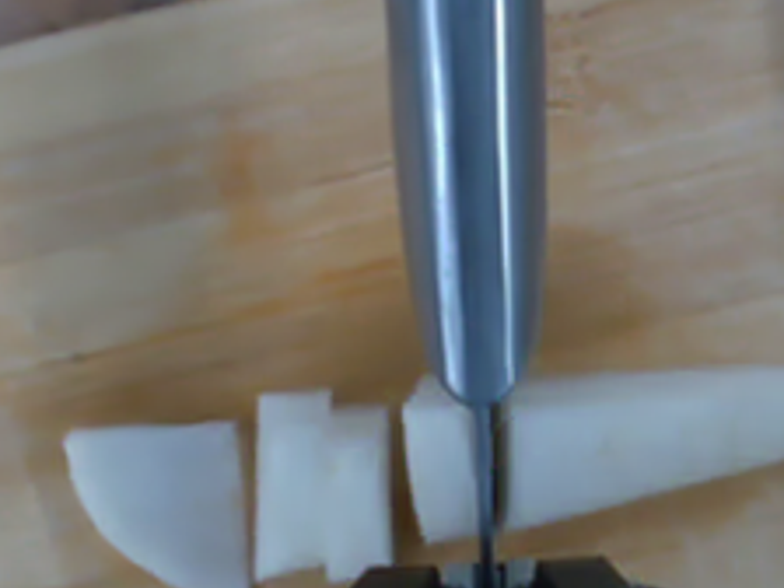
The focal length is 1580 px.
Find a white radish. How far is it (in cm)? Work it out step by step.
Location: (155, 474)
Opposite edges: (152, 428), (163, 578)
Size in pixels = √((163 - 152)² + (578 - 428)²) = 150 px
Physical size ≈ 2.8 cm
Depth = focal length × physical size / size in pixels = 1580 × 2.8 / 150 = 29.5 cm
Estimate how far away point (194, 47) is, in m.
0.29
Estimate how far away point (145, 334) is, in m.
0.29
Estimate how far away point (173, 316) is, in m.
0.29
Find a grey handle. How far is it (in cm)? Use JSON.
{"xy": [491, 159], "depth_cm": 17.0}
